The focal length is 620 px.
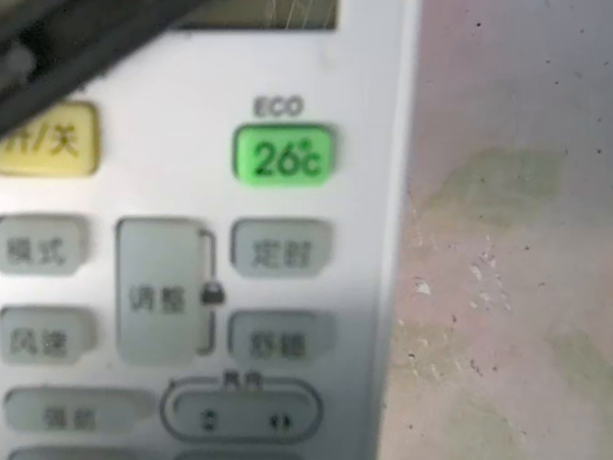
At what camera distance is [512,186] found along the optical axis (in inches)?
10.27

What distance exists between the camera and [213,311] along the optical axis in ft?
0.21

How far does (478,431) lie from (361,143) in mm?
214

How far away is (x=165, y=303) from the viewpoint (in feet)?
0.20

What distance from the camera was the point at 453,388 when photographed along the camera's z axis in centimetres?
25.8

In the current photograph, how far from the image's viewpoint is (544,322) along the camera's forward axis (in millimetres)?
256

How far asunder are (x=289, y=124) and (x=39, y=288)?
29mm

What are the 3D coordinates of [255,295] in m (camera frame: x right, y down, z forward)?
(-0.006, 0.006, 0.063)

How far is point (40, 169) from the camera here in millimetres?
56

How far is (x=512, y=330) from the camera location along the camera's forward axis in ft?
0.84

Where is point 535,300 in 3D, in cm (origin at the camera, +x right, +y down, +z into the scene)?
(7.7, 2.2, 25.7)

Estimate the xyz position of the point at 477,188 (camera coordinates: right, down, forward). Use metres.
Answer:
(0.061, -0.016, 0.262)

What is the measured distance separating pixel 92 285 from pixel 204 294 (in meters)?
0.01

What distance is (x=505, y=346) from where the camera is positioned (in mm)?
257

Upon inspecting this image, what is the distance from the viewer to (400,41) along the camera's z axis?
6.0cm
